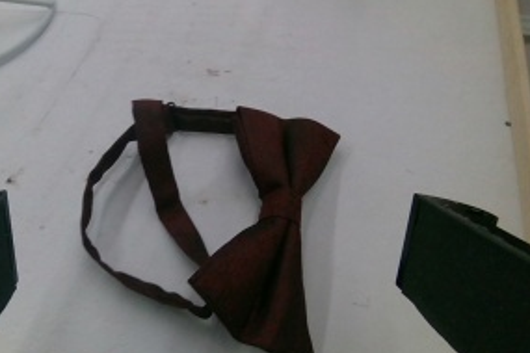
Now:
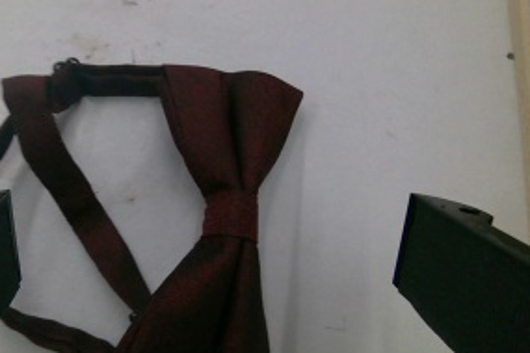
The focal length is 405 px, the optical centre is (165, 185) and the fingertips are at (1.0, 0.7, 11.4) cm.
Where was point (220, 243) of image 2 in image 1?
[272, 222]
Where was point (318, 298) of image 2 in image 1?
[348, 281]
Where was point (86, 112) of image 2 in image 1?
[175, 141]
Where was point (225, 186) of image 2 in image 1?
[279, 185]
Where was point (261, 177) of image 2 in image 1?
[306, 184]
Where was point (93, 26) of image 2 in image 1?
[186, 87]
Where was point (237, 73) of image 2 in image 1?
[290, 119]
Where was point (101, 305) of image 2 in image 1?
[175, 271]
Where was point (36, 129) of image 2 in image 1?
[151, 133]
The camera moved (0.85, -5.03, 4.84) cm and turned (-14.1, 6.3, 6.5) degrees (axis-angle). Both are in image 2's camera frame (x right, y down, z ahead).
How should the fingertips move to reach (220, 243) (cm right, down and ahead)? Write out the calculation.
Same point in image 1: (272, 222)
Lens distortion: small
With the camera's turn undone = (272, 222) rotated by (14.1, -6.3, -6.5) degrees = (224, 112)
Disparity in y = 112 - 243 = -131 px
Pixels from centre = 112 - 185 = -73 px
Depth = (focal length * move down - pixels from centre * move ahead) / disparity = (405 * (-5.03) - (-73) * 4.84) / (-131) = (-2037.15 - (-353.32)) / (-131) = -1683.83 / (-131) = 12.9 cm
Right of the camera = (x - centre x) * depth / focal length = (220 - 165) * 12.9 / 405 = 1.8 cm
Down from the camera = (y - centre y) * depth / focal length = (243 - 185) * 12.9 / 405 = 1.8 cm
Offset = (right, down, depth) - fingertips = (1.8, 1.8, 12.9) - (1.0, 0.7, 11.4) = (0.8, 1.1, 1.5) cm
Between the fingers? maybe
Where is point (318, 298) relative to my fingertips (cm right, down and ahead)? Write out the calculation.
Same point in image 1: (348, 281)
Lens distortion: small
With the camera's turn undone = (348, 281) rotated by (14.1, -6.3, -6.5) degrees = (297, 160)
Disparity in y = 160 - 298 = -138 px
Pixels from centre = 160 - 185 = -25 px
Depth = (focal length * move down - pixels from centre * move ahead) / disparity = (405 * (-5.03) - (-25) * 4.84) / (-138) = (-2037.15 - (-121)) / (-138) = -1916.15 / (-138) = 13.9 cm
Right of the camera = (x - centre x) * depth / focal length = (318 - 165) * 13.9 / 405 = 5.3 cm
Down from the camera = (y - centre y) * depth / focal length = (298 - 185) * 13.9 / 405 = 3.9 cm
Offset = (right, down, depth) - fingertips = (5.3, 3.9, 13.9) - (1.0, 0.7, 11.4) = (4.3, 3.2, 2.5) cm
Between the fingers? no
